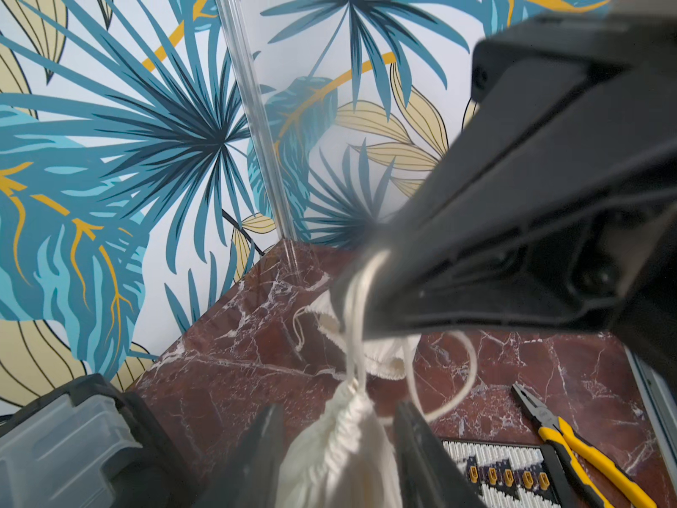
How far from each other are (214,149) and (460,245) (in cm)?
64.8

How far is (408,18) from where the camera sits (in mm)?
466

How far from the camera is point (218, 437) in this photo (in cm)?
39.4

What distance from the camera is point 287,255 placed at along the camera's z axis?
73.7 cm

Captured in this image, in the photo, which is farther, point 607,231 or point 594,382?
point 594,382

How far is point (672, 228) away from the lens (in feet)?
0.201

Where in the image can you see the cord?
(356,334)

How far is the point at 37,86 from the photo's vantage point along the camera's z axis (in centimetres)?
35.4

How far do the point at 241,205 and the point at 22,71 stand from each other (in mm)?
392

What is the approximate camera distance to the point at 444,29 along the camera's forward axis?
45.5cm

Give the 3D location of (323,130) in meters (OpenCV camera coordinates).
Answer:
(-0.033, -0.259, 0.635)

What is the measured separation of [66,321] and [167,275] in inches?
6.14

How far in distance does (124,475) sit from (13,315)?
1.021 ft

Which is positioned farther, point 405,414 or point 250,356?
point 250,356

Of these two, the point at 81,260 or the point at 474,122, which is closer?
the point at 474,122

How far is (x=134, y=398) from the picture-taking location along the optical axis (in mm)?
324

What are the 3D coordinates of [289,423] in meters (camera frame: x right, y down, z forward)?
(-0.069, 0.222, 0.398)

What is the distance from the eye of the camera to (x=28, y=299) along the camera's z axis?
368 mm
